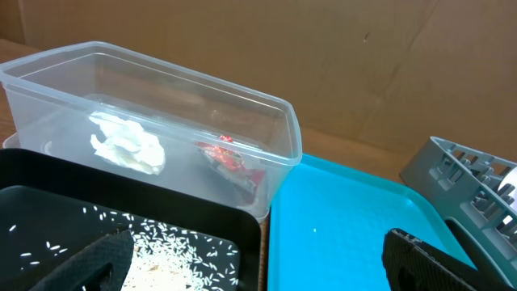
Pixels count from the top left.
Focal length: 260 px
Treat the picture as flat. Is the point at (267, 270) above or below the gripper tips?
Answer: below
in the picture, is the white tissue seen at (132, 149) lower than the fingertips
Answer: no
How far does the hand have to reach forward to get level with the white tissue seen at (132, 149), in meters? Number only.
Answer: 0.175
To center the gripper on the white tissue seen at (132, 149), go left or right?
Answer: left
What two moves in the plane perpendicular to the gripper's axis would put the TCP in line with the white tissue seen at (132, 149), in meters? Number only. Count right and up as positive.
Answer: (-0.134, -0.052)
